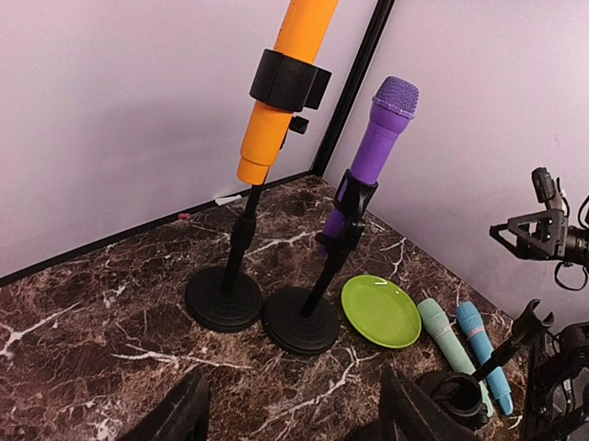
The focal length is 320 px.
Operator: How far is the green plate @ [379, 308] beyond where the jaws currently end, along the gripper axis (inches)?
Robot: 13.2in
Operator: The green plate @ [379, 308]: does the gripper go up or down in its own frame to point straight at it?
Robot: Down
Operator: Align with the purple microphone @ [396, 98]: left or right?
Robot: Right
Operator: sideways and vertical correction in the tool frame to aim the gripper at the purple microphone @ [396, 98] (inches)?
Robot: 4.2in to the right, then 3.3in up
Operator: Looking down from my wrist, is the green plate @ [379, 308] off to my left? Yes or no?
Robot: No
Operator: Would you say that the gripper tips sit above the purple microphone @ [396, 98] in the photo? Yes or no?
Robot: No
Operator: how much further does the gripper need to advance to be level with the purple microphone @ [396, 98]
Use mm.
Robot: 252mm
